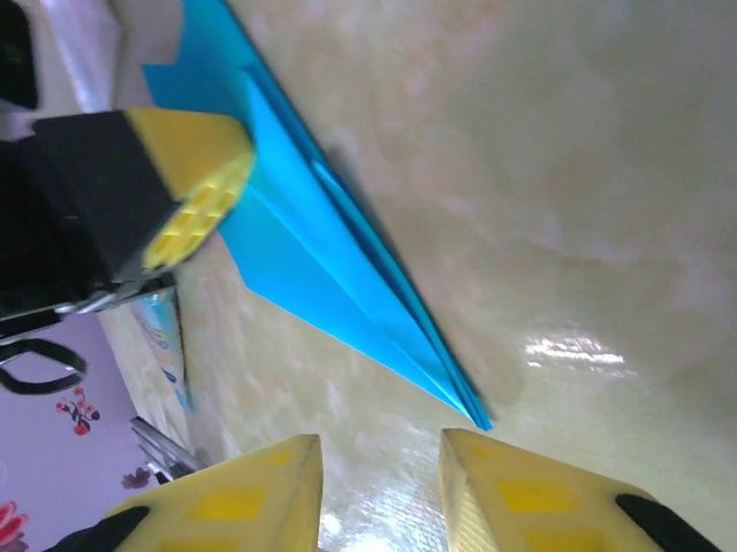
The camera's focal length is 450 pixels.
Starting from the current fingertip position, how should the arm move in the gripper frame to reach the plane at x=334, y=269 (m)? Round it.
0.02 m to the left, 0.01 m up and 0.08 m forward in the gripper frame.
